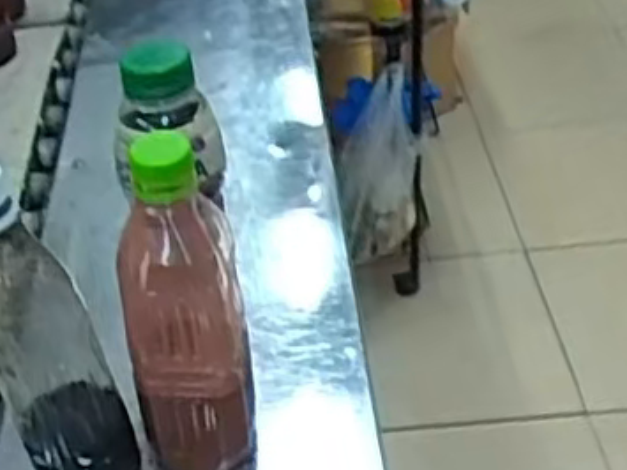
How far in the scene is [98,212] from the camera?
823mm

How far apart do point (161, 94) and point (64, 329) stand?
13.9cm

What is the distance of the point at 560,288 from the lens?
177.7 centimetres

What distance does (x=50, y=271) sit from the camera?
1.649ft

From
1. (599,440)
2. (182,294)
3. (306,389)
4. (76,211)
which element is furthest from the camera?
(599,440)

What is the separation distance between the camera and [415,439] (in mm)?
1540

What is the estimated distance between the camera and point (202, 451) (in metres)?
0.570

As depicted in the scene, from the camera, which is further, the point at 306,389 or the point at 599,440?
the point at 599,440

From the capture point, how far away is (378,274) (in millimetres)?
1801

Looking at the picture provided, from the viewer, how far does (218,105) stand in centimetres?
90.4

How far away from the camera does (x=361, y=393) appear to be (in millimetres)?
653

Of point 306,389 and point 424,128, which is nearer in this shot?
point 306,389

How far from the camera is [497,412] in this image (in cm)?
158.0

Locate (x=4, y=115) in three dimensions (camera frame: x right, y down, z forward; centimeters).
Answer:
(-29.8, -11.5, 97.7)

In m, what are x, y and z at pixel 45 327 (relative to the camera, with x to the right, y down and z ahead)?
(-0.136, 0.047, 0.515)

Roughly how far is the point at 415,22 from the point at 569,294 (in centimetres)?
56.0

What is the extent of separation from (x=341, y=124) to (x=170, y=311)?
1.302 metres

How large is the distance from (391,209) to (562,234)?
39.0 cm

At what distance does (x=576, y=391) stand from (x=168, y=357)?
3.857 ft

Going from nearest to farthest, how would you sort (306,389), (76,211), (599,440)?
(306,389)
(76,211)
(599,440)

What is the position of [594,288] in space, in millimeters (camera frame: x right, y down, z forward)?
(466, 90, 1764)

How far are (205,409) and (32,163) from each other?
1.503ft
